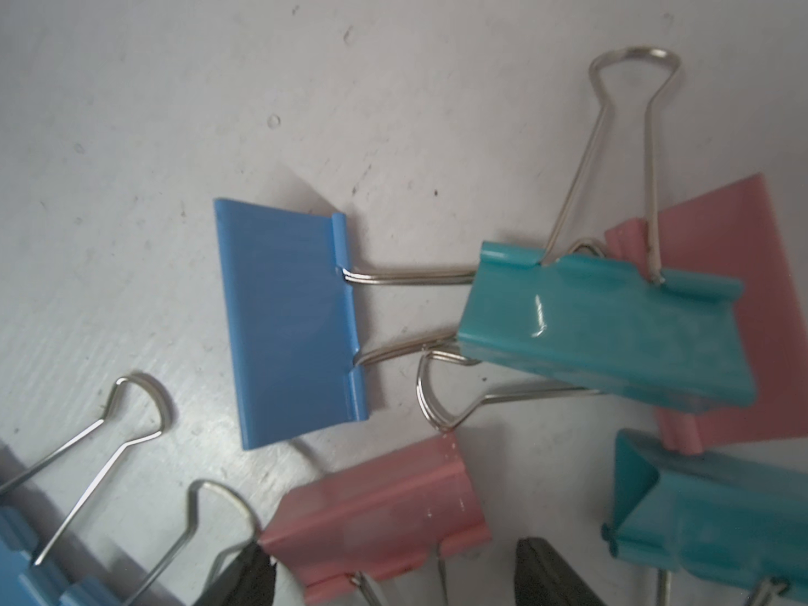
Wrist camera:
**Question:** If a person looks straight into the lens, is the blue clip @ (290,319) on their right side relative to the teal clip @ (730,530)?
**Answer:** Yes

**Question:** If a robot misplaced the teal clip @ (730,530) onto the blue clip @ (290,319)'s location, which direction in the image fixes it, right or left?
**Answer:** Right

